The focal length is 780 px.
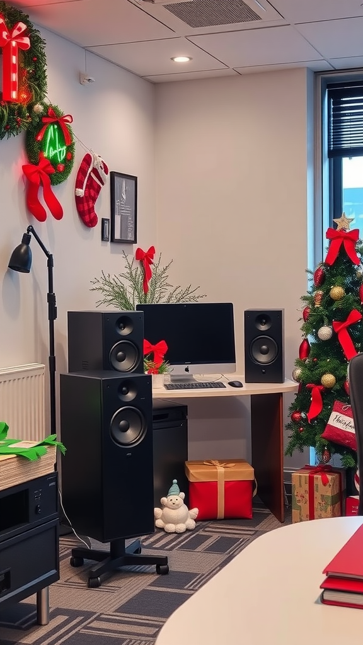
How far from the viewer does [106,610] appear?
3141 mm

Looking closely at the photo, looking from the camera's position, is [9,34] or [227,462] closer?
[9,34]

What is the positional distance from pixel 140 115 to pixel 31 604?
3.12 m

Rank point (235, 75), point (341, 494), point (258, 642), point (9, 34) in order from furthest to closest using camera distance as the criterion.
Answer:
point (235, 75) > point (341, 494) > point (9, 34) > point (258, 642)

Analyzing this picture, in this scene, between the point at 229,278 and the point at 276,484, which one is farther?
the point at 229,278

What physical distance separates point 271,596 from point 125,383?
2246 mm

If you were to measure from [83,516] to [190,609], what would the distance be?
236 cm

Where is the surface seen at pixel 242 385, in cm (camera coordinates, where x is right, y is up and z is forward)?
(34, -35, 437)

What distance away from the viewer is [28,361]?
155 inches

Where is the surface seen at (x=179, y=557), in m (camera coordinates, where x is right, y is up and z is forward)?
(-0.01, -1.14, 3.78)

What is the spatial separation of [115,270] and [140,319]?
107 cm

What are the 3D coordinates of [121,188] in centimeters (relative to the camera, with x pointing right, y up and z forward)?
(-36, 82, 477)

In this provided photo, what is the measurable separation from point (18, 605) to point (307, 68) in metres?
3.52

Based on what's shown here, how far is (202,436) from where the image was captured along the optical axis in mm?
5156

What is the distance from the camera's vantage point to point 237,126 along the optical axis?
5043 mm

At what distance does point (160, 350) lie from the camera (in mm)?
4383

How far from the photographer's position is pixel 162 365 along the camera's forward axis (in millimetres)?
4379

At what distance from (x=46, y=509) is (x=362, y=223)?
9.84ft

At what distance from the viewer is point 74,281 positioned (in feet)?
14.2

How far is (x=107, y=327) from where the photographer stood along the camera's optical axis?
11.9 feet

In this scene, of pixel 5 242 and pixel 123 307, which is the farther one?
pixel 123 307

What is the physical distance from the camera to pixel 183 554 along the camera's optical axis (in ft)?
12.5

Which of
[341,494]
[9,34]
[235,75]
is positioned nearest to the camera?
[9,34]
